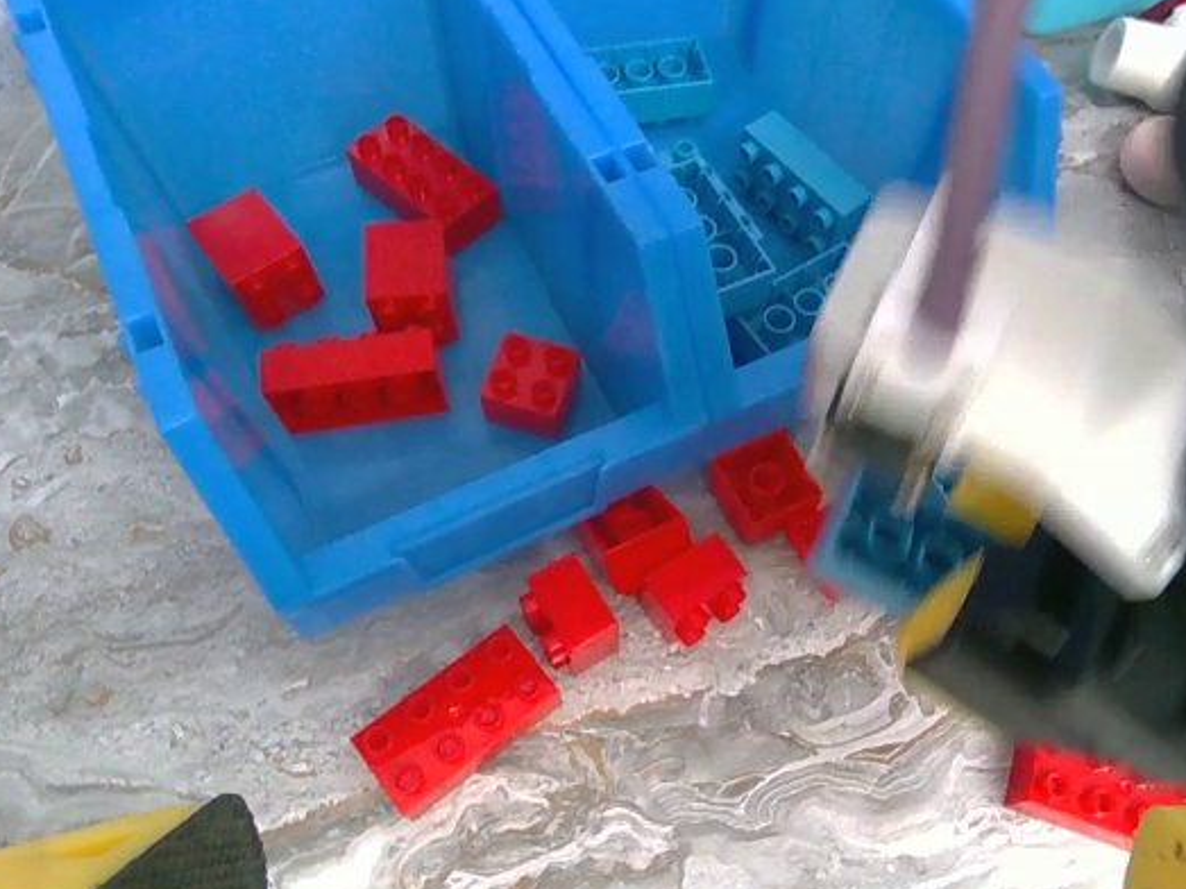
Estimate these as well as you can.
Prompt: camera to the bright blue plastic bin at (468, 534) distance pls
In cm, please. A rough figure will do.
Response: Depth: 29 cm.

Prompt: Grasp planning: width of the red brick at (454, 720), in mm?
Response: 34 mm, roughly.

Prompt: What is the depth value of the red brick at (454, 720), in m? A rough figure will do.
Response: It's roughly 0.30 m from the lens.

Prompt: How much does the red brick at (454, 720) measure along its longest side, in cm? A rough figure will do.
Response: About 6 cm.

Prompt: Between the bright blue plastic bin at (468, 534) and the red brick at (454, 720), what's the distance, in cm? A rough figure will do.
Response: Close to 6 cm.

